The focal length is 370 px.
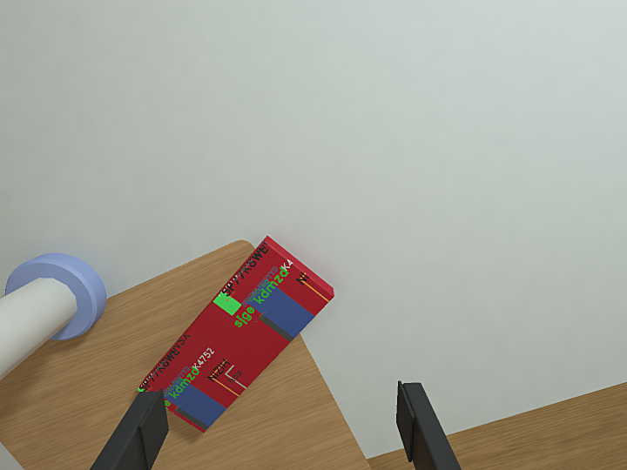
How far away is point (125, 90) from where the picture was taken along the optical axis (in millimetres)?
330

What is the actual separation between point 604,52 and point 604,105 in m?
0.045

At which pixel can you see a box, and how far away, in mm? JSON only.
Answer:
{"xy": [238, 334], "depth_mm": 373}

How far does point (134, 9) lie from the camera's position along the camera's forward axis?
0.312m

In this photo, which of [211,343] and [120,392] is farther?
[120,392]

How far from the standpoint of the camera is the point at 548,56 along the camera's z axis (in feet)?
1.064

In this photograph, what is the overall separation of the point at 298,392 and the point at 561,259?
0.316 metres

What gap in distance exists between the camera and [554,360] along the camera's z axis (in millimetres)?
411

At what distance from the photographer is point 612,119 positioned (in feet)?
1.114

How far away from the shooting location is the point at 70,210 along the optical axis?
36.0 cm

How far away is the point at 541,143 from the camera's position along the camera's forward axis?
1.132 feet

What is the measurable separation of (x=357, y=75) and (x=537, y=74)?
162mm

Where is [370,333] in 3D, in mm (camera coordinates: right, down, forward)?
(62, 108, 400)

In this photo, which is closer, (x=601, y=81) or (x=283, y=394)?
(x=601, y=81)

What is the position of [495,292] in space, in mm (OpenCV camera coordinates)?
(192, 60, 387)

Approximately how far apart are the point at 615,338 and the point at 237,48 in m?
0.493

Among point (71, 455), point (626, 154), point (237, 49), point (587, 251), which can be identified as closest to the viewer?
point (237, 49)

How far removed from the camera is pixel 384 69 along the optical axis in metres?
0.326
